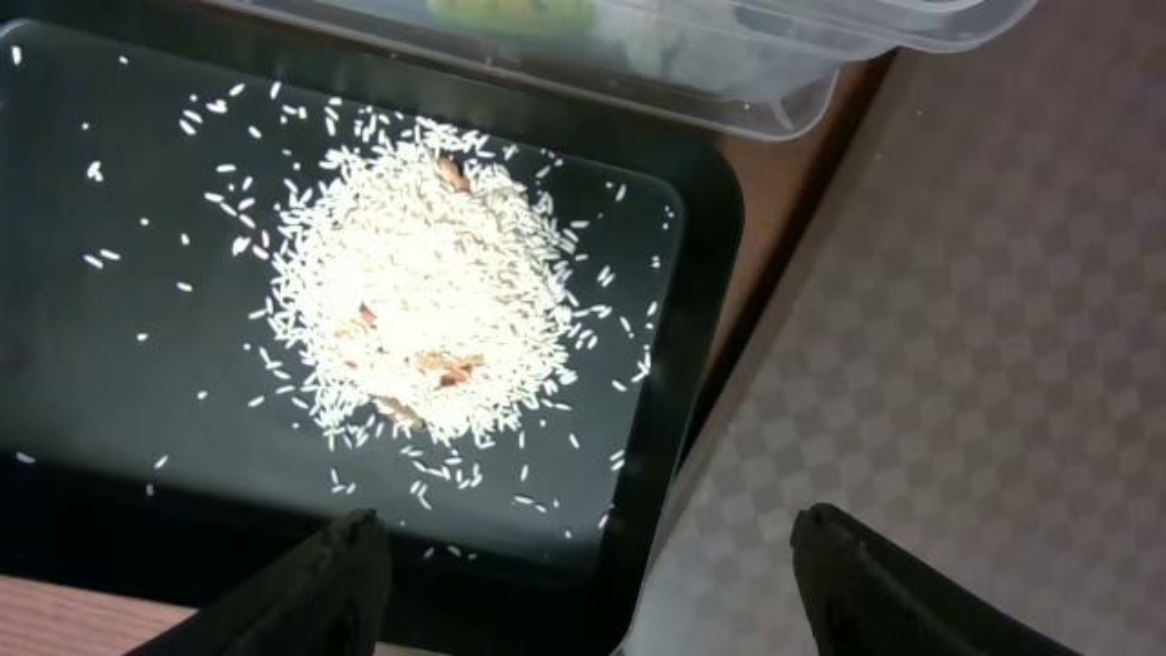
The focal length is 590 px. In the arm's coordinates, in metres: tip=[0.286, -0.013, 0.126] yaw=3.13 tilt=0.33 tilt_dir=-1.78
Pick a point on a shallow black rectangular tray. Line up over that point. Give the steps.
Shallow black rectangular tray: pixel (540, 600)
Going straight down, the gripper lands at: (562, 370)
Offset right in the image ≈ -0.009 m
Offset up in the image ≈ -0.095 m
Image right, in the arm's axes = (cos(yaw), sin(yaw)) = (cos(3.13), sin(3.13)) = (-1.000, 0.012)
Image up, in the arm's axes = (-sin(yaw), cos(yaw)) = (-0.012, -1.000)
Move = offset right × image right + offset up × image up = -0.009 × (-1.000, 0.012) + (-0.095) × (-0.012, -1.000) = (0.010, 0.095) m
Target = tip + move = (0.286, -0.013) + (0.010, 0.095) = (0.296, 0.082) m
Length of the move = √(0.010² + 0.095²) = 0.096 m
Already lined up (within 0.02 m)? 0.096 ≥ 0.02, so no
